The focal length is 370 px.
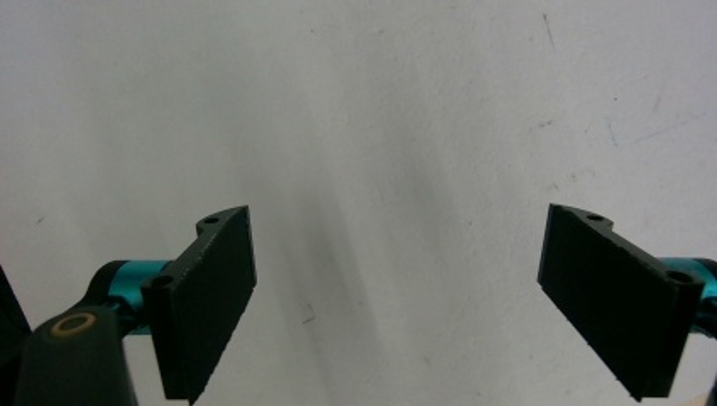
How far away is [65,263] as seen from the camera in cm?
14.3

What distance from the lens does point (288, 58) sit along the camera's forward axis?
147mm

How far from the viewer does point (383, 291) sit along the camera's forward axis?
0.15 metres

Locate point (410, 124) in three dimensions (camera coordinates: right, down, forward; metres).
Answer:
(0.022, -0.032, 0.152)

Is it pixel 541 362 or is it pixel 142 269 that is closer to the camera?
pixel 142 269

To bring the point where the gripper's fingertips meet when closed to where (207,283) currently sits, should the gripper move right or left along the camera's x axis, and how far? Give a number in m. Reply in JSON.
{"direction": "left", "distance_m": 0.039}

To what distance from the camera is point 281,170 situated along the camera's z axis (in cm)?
14.9

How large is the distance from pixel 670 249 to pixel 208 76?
8.42 inches

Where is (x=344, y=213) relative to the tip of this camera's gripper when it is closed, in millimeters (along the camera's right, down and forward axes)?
(-14, -2, 39)

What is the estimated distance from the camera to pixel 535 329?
0.16m

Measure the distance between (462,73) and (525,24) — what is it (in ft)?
0.11

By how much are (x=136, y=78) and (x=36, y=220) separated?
0.220 ft

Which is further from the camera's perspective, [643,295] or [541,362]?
[541,362]

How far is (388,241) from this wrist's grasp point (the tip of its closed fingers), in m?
0.04

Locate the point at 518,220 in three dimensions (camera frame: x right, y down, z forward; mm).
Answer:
(69, 8, 158)

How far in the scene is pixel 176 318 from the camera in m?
0.06

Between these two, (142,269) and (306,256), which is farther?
(306,256)

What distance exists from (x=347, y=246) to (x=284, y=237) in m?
0.03

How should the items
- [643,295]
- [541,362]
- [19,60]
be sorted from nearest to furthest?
[643,295], [19,60], [541,362]

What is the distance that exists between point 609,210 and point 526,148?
4.8cm

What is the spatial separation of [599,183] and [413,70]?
96mm

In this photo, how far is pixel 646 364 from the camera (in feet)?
0.22

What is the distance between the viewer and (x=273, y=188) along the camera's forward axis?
0.15 meters

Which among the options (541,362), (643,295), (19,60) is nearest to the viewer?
(643,295)

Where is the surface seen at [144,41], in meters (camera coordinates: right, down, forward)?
(-0.083, -0.062, 0.141)

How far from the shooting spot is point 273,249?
0.15 meters

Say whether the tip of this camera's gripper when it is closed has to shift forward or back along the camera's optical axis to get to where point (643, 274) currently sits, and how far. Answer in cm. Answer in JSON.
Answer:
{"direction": "back", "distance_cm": 4.5}
